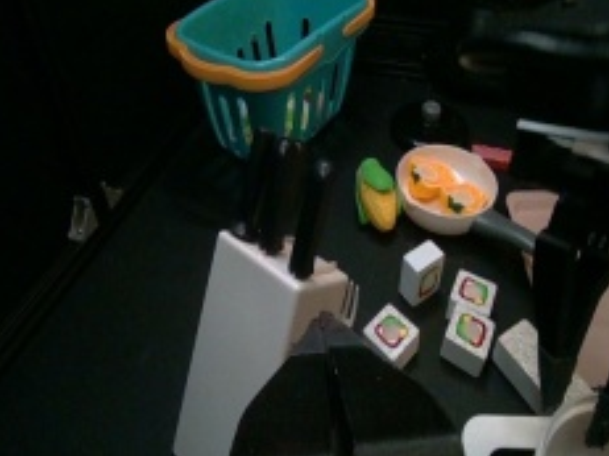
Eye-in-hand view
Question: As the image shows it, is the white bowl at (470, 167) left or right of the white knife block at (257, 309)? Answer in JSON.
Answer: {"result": "right"}

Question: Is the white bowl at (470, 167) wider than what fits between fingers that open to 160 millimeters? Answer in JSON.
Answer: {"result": false}

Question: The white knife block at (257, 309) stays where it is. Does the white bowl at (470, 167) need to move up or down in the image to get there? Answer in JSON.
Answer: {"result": "down"}

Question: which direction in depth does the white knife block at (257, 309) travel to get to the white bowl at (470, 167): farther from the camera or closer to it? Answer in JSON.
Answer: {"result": "farther"}

